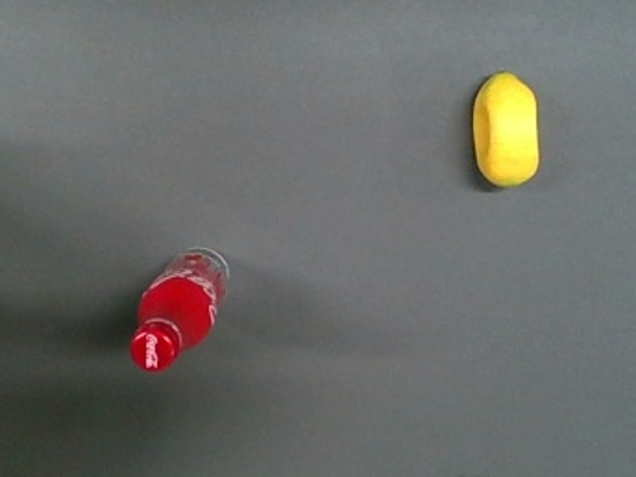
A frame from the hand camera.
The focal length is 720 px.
Measured point to point, the red bottle seen at [178, 309] and the lemon seen at [507, 130] are 0.27 m apart.
The spot at [15, 261] has a depth from the camera of 0.60 m.
The depth of the lemon seen at [507, 130] is 0.54 m.
Comparing how far the spot at [513, 6] and the red bottle seen at [178, 309] are from the camera, the farther is the spot at [513, 6].
The z-distance from the camera to the spot at [307, 407] is 0.62 m.
